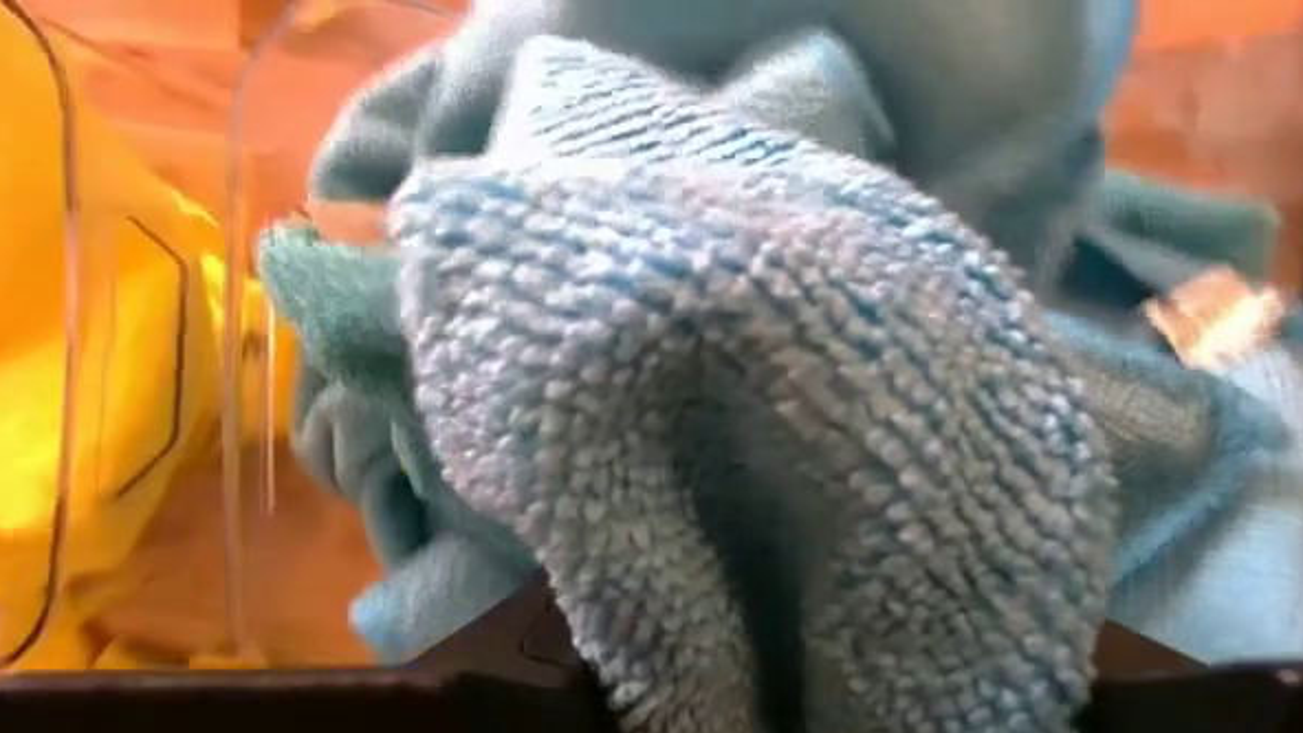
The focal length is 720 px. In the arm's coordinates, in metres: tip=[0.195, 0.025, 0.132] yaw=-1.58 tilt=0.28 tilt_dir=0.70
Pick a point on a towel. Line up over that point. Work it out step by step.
Towel: pixel (749, 399)
Where the gripper would land: (764, 519)
Offset right in the image ~ 0.003 m
Offset up in the image ~ 0.026 m
Image right, in the arm's axes = (cos(yaw), sin(yaw)) = (cos(-1.58), sin(-1.58)) = (-0.009, -1.000)
Image up, in the arm's axes = (-sin(yaw), cos(yaw)) = (1.000, -0.009)
Move = offset right * image right + offset up * image up = 0.003 * (-0.009, -1.000) + 0.026 * (1.000, -0.009) = (0.026, -0.003) m
New position = tip + move = (0.195, 0.025) + (0.026, -0.003) = (0.221, 0.022) m
Length of the move = sqrt(0.026**2 + (-0.003)**2) = 0.026 m
Already lined up (within 0.02 m)? 0.026 >= 0.02, so no
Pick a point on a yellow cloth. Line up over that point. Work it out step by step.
Yellow cloth: pixel (150, 238)
Where the gripper would land: (764, 519)
Offset right in the image ~ -0.170 m
Offset up in the image ~ 0.048 m
Image right, in the arm's axes = (cos(yaw), sin(yaw)) = (cos(-1.58), sin(-1.58)) = (-0.009, -1.000)
Image up, in the arm's axes = (-sin(yaw), cos(yaw)) = (1.000, -0.009)
Move = offset right * image right + offset up * image up = -0.170 * (-0.009, -1.000) + 0.048 * (1.000, -0.009) = (0.050, 0.170) m
New position = tip + move = (0.195, 0.025) + (0.050, 0.170) = (0.245, 0.195) m
Length of the move = sqrt(0.050**2 + 0.170**2) = 0.177 m
Already lined up (within 0.02 m)? 0.177 >= 0.02, so no
